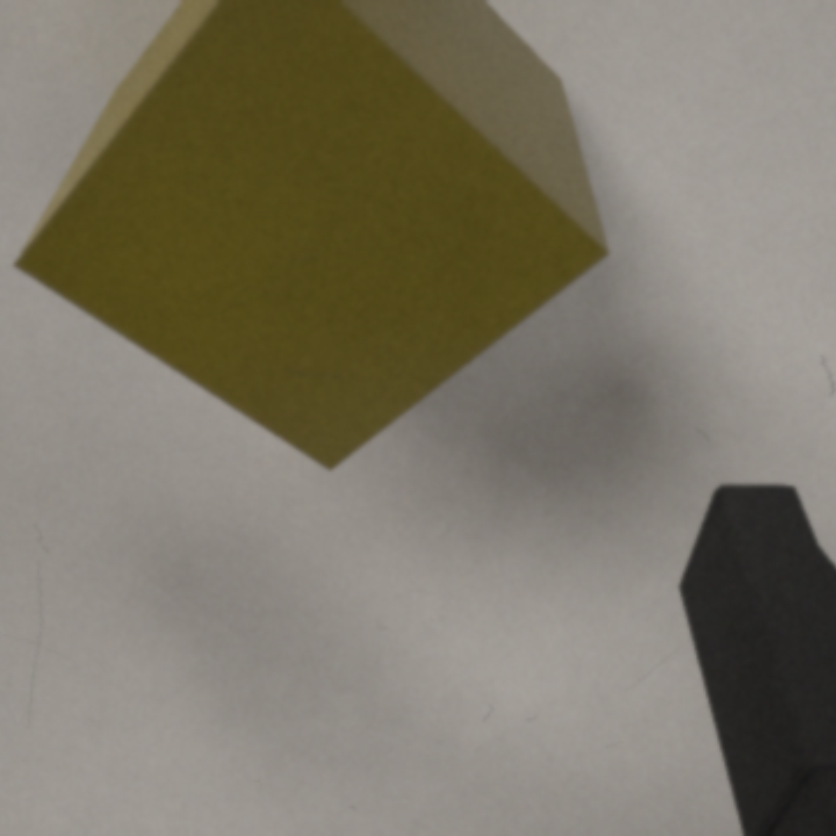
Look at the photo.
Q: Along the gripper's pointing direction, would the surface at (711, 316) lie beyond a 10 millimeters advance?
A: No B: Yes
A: B
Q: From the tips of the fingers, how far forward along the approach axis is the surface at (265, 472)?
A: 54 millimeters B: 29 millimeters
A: B
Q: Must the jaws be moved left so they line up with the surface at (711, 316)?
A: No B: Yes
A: A
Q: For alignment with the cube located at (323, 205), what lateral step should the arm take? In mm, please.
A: Right by 6 millimeters
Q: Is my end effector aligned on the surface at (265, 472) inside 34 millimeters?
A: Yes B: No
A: A
